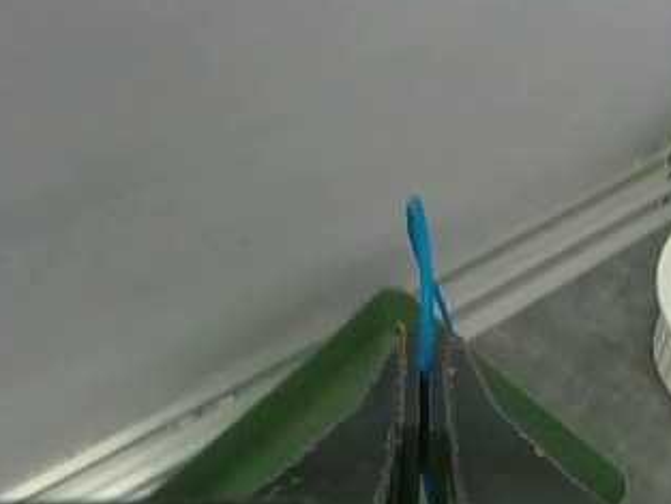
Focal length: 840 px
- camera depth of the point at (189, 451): 52.9 cm.
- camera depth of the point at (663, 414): 52.2 cm.
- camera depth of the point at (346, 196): 48.5 cm.
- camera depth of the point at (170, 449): 53.1 cm.
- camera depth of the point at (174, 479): 44.2 cm.
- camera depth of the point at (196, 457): 44.6 cm.
